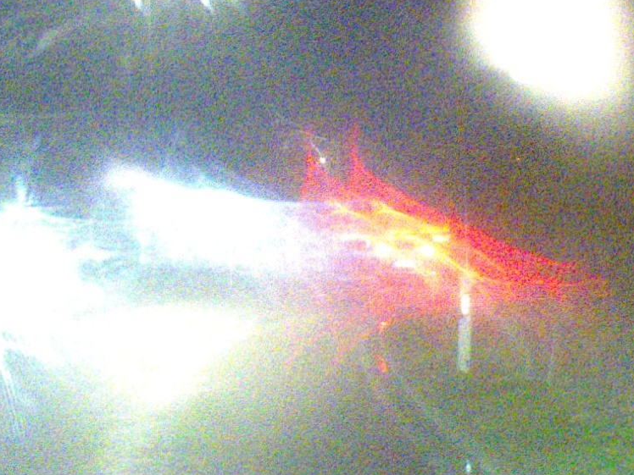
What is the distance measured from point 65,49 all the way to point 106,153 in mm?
2694

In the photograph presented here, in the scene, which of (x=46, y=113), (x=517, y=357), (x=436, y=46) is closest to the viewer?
(x=436, y=46)

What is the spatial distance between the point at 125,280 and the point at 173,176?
2.77 meters

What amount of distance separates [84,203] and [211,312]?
13.3 ft

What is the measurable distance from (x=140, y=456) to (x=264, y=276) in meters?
5.33

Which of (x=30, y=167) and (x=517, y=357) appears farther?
(x=30, y=167)

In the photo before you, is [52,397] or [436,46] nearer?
[436,46]

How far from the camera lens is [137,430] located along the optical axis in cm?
7032

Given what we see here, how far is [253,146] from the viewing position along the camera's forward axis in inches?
2784

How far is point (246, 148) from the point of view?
70.7m

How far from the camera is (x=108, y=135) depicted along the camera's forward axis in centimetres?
7055

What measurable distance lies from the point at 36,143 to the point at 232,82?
499cm

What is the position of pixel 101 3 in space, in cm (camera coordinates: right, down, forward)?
(-522, -563, 7035)

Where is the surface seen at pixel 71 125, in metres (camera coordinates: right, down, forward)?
(-5.97, -2.70, 70.56)

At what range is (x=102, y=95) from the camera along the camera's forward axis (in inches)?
2777

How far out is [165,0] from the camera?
70483 mm

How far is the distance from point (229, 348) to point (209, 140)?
16.6 ft

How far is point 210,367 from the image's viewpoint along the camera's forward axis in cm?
7068

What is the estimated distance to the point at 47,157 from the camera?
70.4 metres

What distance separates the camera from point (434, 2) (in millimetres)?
24521

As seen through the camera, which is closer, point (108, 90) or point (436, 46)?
point (436, 46)

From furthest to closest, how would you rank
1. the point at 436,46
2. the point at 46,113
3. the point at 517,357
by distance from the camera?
the point at 46,113, the point at 517,357, the point at 436,46

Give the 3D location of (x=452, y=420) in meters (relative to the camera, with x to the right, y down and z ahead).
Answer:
(1.15, 1.54, 24.70)
